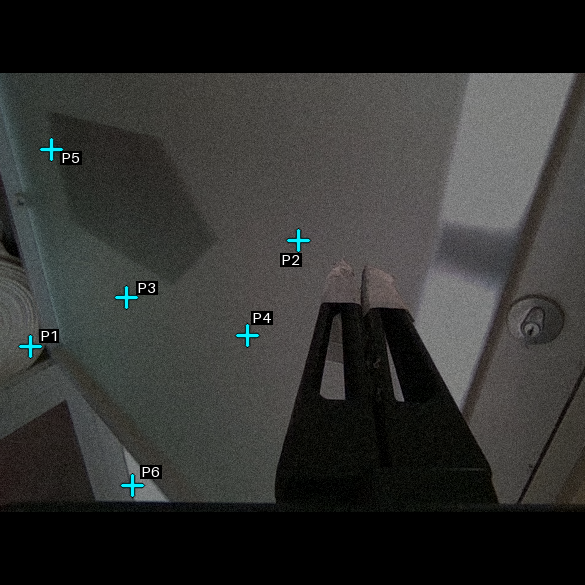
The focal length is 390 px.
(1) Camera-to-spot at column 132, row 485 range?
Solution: Around 0.857 m.
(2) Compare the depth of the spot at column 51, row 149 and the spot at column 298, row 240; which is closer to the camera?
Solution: The spot at column 298, row 240, by the look of it.
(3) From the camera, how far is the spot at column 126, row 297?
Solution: I'd say 0.460 m.
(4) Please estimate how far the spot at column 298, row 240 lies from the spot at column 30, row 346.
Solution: Just about 0.539 m.
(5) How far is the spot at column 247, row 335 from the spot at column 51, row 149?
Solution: 0.313 m or so.
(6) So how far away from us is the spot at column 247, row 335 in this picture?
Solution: The depth is 0.347 m.
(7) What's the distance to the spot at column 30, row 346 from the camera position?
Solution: Maybe 0.630 m.
